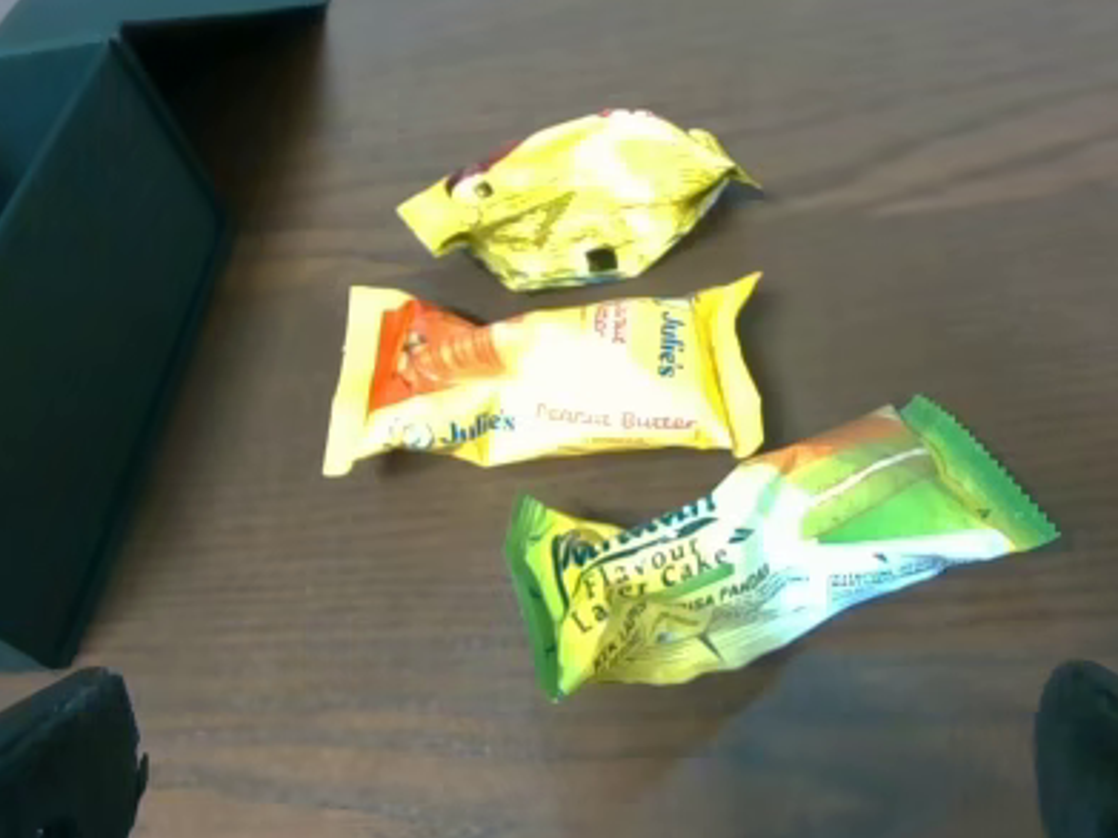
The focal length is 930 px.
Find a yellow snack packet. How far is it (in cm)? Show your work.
Pixel: (601, 376)
Edge pixels: (341, 380), (744, 365)
Apparent size = √((744 - 341)² + (380 - 365)²) = 403 px
Real size ≈ 11.3 cm
Depth = focal length · real size / apparent size = 930 · 11.3 / 403 = 26.1 cm
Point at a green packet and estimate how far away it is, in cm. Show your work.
Pixel: (850, 513)
Edge pixels: (759, 456), (803, 631)
Apparent size = √((803 - 759)² + (631 - 456)²) = 180 px
Real size ≈ 4.2 cm
Depth = focal length · real size / apparent size = 930 · 4.2 / 180 = 21.7 cm
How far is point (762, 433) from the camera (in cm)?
24.7
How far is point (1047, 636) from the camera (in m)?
0.21
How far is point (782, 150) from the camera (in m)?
0.32
